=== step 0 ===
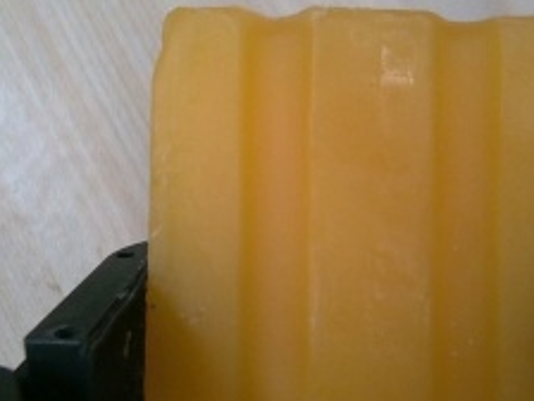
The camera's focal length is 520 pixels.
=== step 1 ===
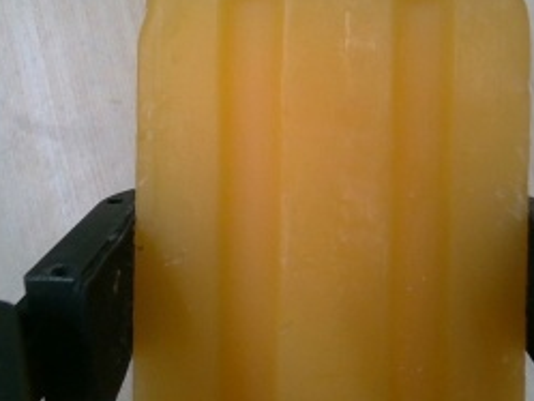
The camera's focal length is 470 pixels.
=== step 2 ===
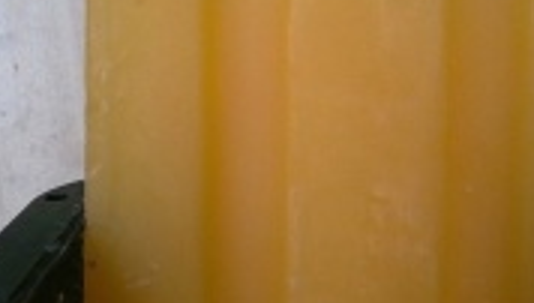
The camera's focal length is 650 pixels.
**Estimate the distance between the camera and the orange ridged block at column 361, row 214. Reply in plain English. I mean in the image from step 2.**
The orange ridged block at column 361, row 214 appears at a camera distance of 7.7 centimetres.

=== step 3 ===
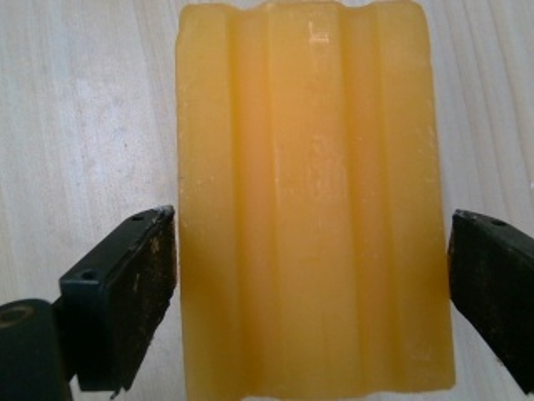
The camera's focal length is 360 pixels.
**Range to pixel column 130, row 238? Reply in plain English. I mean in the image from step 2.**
Pixel column 130, row 238 is at a depth of 7.9 centimetres.

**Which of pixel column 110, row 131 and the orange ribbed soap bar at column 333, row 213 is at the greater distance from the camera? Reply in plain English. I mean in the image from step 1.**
Between pixel column 110, row 131 and the orange ribbed soap bar at column 333, row 213, the object deeper in the scene is pixel column 110, row 131.

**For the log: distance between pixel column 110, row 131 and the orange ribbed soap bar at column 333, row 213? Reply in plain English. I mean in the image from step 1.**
The orange ribbed soap bar at column 333, row 213 lies at a distance from pixel column 110, row 131 of about 14.7 centimetres.

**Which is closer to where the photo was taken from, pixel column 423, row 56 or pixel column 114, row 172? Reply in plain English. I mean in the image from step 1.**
Measured from the camera, the closer of pixel column 423, row 56 and pixel column 114, row 172 is pixel column 423, row 56.

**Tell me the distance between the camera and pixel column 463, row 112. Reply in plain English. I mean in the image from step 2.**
The distance between the lens and pixel column 463, row 112 is 7.9 centimetres.

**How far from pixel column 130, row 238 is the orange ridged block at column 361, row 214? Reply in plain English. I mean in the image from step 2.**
The real-world distance between the orange ridged block at column 361, row 214 and pixel column 130, row 238 is approximately 2.8 centimetres.

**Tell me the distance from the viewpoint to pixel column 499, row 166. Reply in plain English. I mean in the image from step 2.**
Pixel column 499, row 166 lies at roughly 7.9 centimetres from the camera.

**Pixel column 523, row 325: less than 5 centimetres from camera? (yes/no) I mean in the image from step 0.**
No.

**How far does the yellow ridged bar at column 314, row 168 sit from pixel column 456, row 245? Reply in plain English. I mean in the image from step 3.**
The actual distance between pixel column 456, row 245 and the yellow ridged bar at column 314, row 168 is close to 4.2 centimetres.

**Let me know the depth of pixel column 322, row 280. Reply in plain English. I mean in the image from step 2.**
The distance between the lens and pixel column 322, row 280 is 7.7 centimetres.

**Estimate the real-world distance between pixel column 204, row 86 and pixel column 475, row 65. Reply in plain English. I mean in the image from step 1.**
Taking depth into account, pixel column 204, row 86 and pixel column 475, row 65 are 4.6 centimetres apart.

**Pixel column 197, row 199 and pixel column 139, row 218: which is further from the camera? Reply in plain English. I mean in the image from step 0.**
Between pixel column 197, row 199 and pixel column 139, row 218, the more distant from the lens is pixel column 139, row 218.

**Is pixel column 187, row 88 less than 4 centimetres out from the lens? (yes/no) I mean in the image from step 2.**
No.

